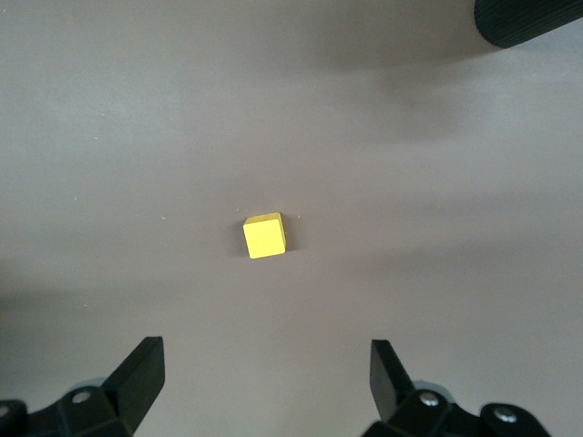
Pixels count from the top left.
What lateral and vertical jog brings the TCP onto the line toward the yellow block? Left by 1.0 in, up by 0.0 in
Estimate how far from the lens the yellow block is. 18.8 in
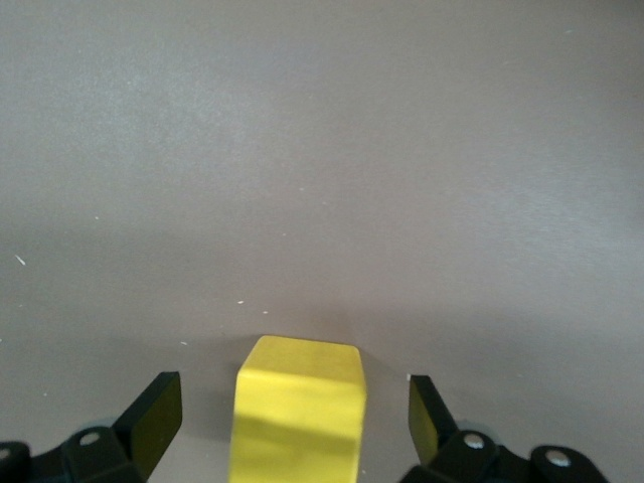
Estimate how far from the lens the yellow block is. 5.6 in
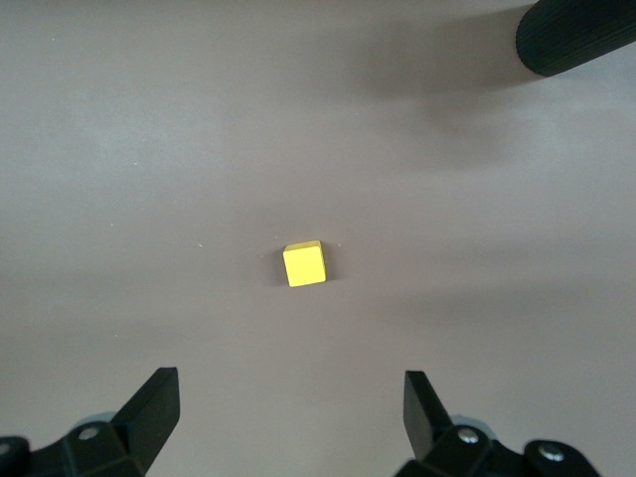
Estimate how far from the lens the block is. 20.1 in
